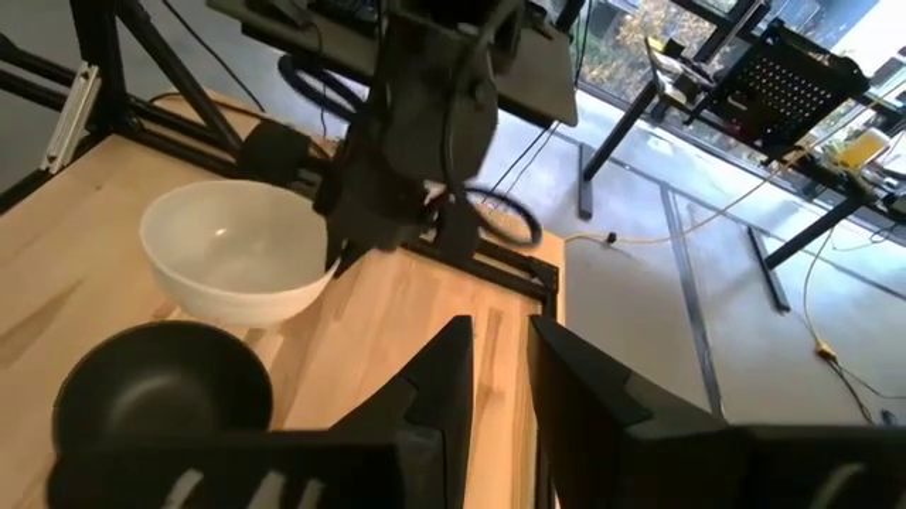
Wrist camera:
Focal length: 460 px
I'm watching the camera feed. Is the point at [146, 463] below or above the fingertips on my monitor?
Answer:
below
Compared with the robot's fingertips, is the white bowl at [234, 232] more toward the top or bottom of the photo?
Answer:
top
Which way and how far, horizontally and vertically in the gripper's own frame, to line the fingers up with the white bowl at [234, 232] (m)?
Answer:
left 0.214 m; down 0.068 m
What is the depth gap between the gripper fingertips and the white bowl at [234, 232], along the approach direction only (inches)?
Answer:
11.5 in
